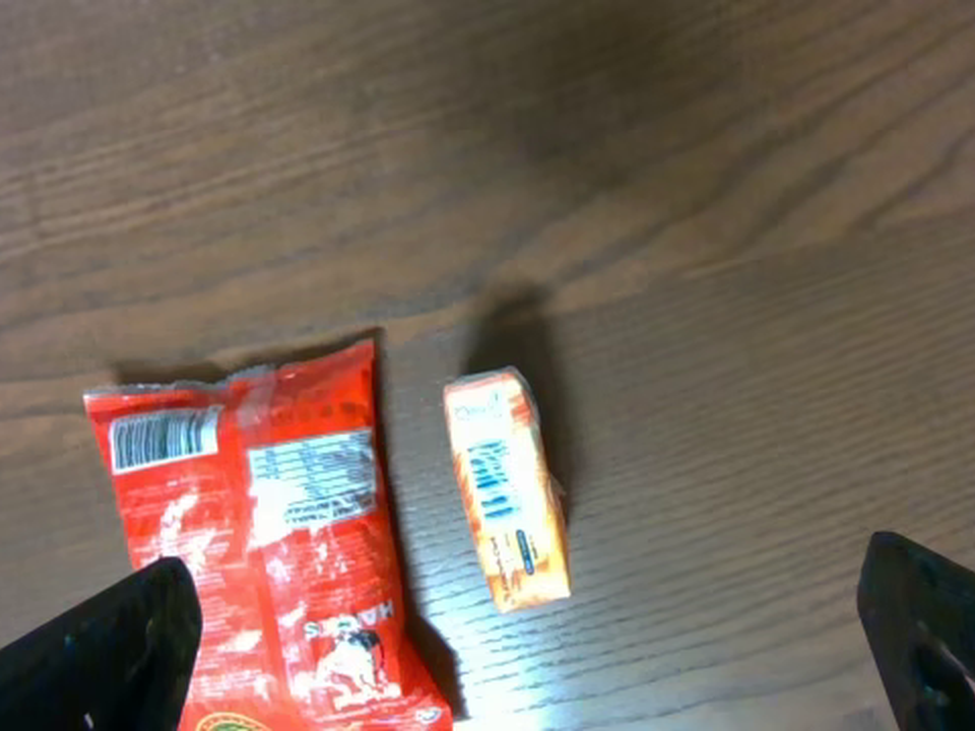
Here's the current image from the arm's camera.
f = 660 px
**To set a cup down as far from the red pouch as possible, which side of the image should it go on, left or right?
Options: left | right**
right

**Stitching this image onto the right end of a panorama, would the red pouch sit nearer the stitch line than the far edge?
Options: no | yes**
yes

